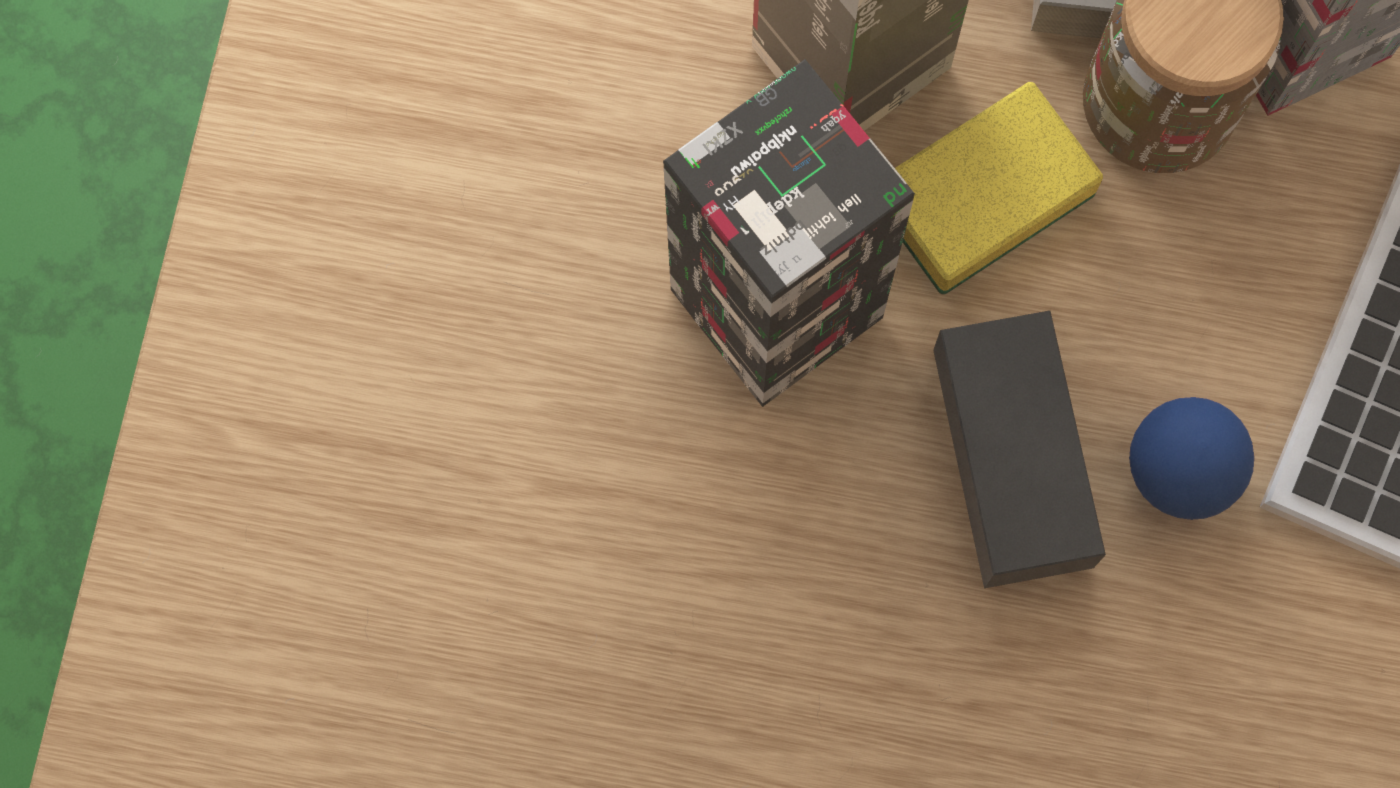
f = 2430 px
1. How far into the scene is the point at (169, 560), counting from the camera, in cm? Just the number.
114.3
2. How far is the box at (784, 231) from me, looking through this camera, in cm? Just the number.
98.0
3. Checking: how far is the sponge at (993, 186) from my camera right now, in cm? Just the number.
115.6
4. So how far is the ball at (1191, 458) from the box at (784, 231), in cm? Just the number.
23.9
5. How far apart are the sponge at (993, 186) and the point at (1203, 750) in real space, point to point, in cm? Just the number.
28.1
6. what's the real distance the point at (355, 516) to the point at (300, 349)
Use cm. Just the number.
8.7
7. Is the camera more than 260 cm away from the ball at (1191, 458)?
nope
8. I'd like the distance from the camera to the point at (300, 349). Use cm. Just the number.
116.7
